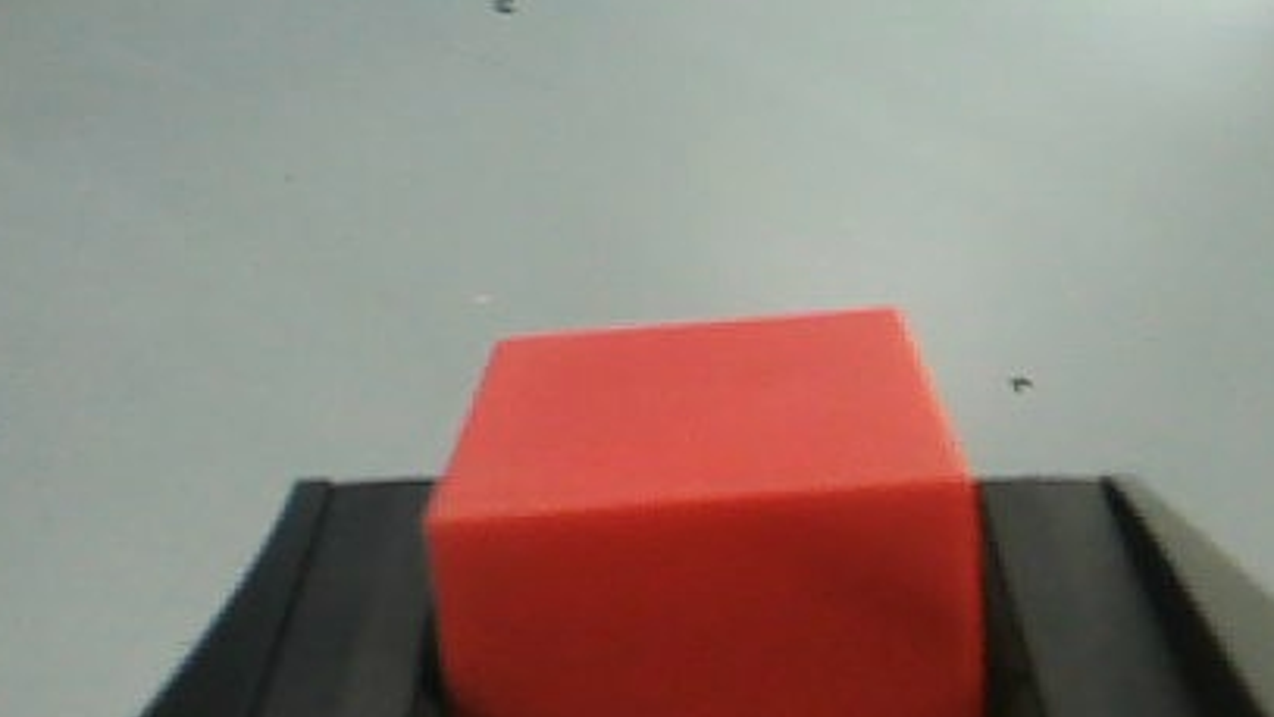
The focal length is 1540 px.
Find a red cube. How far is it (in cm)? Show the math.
Pixel: (705, 530)
Edge pixels: (446, 664), (982, 623)
Size in pixels = √((982 - 446)² + (664 - 623)²) = 538 px
Physical size ≈ 3.6 cm
Distance from the camera = focal length · physical size / size in pixels = 1540 · 3.6 / 538 = 10.3 cm
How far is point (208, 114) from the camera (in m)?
1.559
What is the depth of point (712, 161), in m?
1.631
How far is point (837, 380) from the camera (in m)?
0.118
